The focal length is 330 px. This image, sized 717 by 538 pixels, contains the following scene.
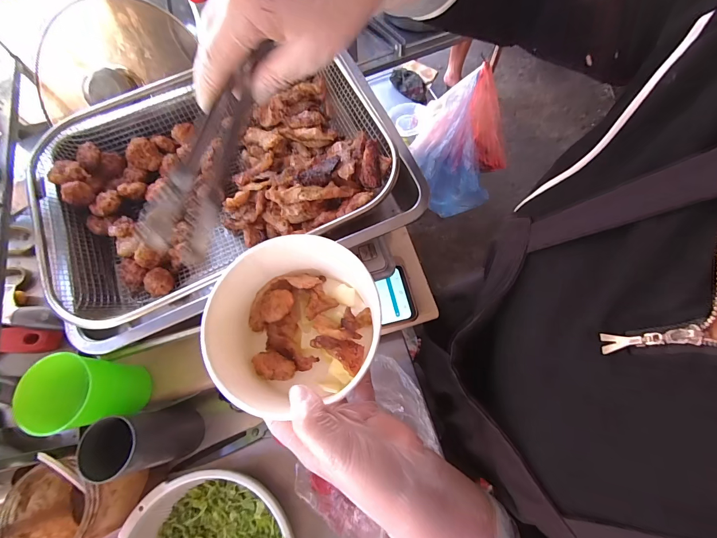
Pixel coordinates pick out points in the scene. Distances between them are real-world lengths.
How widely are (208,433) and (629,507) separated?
0.464 metres

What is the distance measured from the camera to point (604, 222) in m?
0.186

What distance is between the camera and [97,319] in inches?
12.13

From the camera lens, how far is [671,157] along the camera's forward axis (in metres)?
0.162

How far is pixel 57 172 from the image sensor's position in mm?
364

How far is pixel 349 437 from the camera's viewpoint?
211 millimetres

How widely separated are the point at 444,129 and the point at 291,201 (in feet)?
2.559

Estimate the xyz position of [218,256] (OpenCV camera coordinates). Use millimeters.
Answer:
(-163, -15, 386)

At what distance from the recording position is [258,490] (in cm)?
36.6

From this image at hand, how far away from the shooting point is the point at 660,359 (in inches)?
6.14

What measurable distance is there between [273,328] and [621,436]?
0.254 metres

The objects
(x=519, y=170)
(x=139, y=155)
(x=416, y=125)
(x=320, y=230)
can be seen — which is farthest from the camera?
(x=519, y=170)

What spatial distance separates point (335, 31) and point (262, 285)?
0.210m

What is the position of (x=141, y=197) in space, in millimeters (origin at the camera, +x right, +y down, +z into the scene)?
(-262, -86, 398)

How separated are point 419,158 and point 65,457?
3.390 feet

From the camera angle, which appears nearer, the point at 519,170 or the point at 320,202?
the point at 320,202

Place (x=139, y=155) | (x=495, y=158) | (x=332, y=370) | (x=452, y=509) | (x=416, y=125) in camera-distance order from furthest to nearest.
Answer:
(x=416, y=125), (x=495, y=158), (x=139, y=155), (x=332, y=370), (x=452, y=509)

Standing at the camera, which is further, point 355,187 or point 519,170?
point 519,170

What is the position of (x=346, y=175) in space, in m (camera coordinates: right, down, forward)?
(-0.013, -0.101, 0.356)

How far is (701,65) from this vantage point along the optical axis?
15.9cm

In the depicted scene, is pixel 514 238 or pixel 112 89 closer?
pixel 514 238

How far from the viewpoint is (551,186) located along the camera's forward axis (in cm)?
24.0

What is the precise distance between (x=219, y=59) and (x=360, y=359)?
0.767 ft
